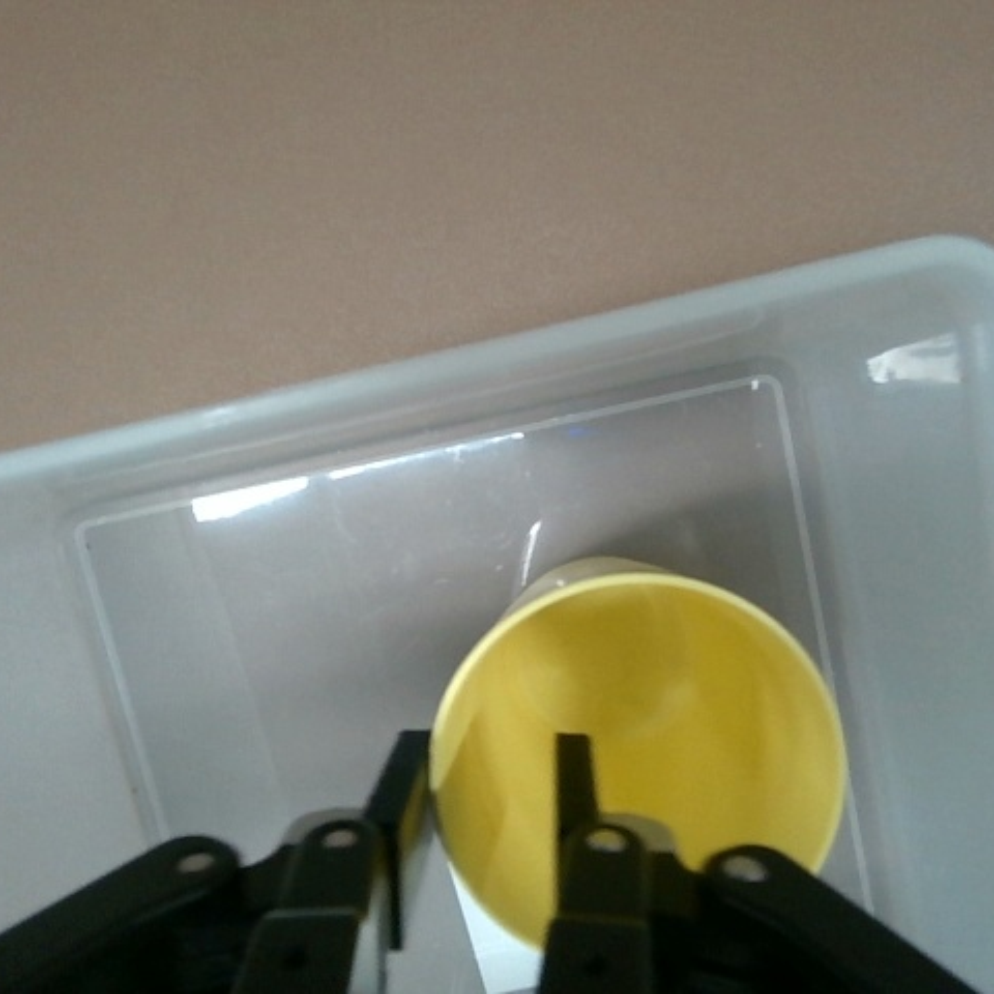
How far away along the pointing direction is the cup from the gripper fingertips? In cm, please. No need to be exact. Leave out the unit.
4
Could you tell me the side and height adjustment to line the gripper up with the cup? In cm, please. No need to be exact.
right: 5, up: 1
